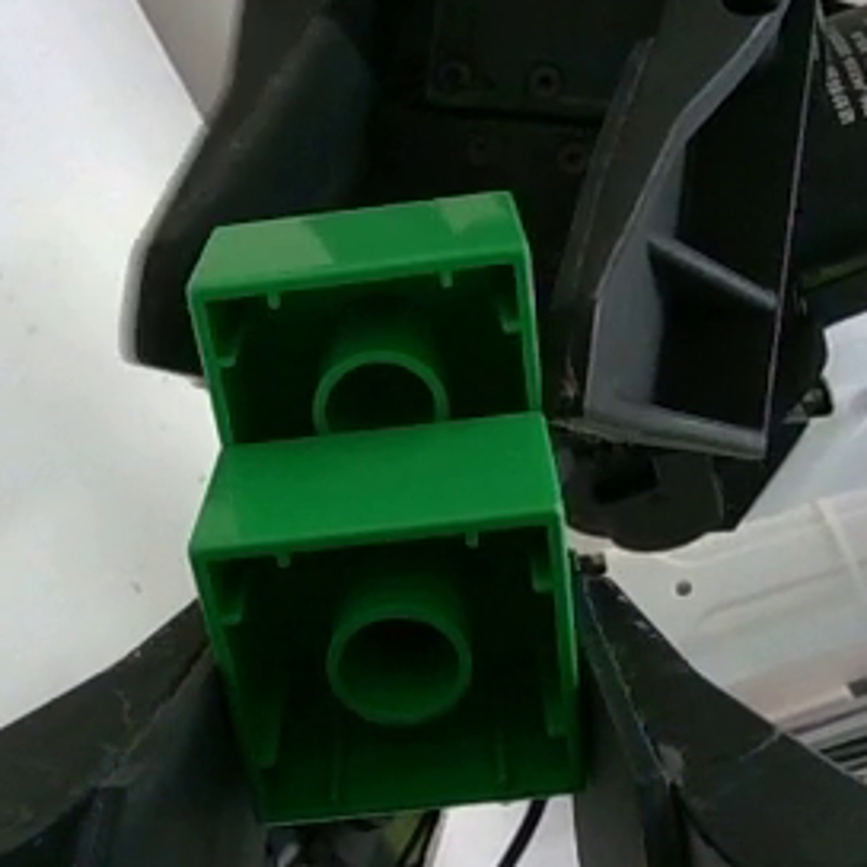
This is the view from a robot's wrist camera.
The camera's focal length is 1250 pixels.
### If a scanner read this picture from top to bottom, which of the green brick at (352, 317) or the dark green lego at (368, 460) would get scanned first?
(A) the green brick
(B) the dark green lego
A

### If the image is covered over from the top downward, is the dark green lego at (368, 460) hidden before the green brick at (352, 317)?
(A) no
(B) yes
A

